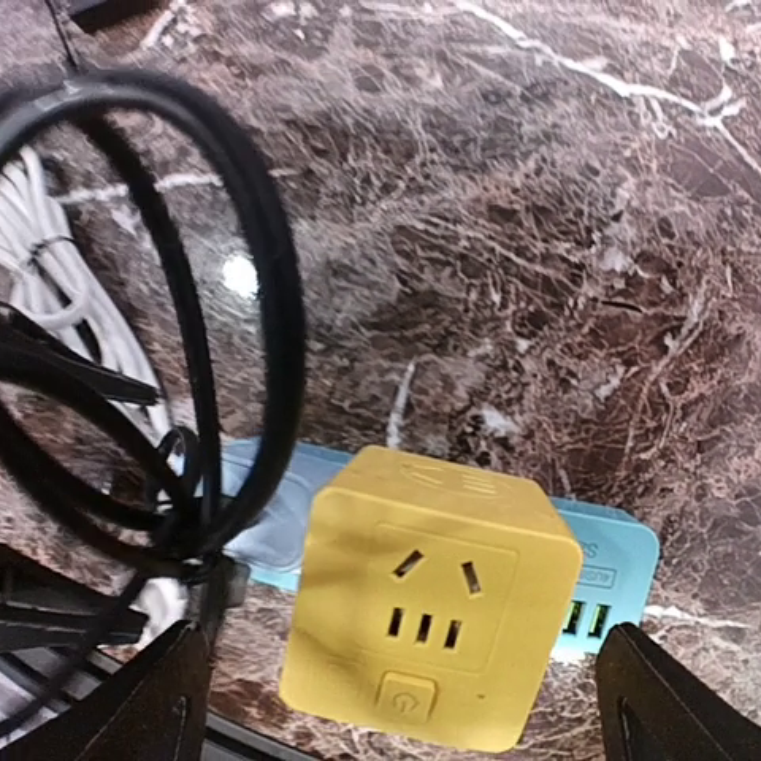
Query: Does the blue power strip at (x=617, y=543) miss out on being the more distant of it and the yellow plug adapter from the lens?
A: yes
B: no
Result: B
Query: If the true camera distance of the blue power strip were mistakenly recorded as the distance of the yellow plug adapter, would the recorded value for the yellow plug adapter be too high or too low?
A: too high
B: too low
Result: A
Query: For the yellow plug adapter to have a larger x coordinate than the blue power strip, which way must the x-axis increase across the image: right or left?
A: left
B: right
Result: A
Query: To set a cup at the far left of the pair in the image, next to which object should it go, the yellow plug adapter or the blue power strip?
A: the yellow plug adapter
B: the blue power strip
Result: A
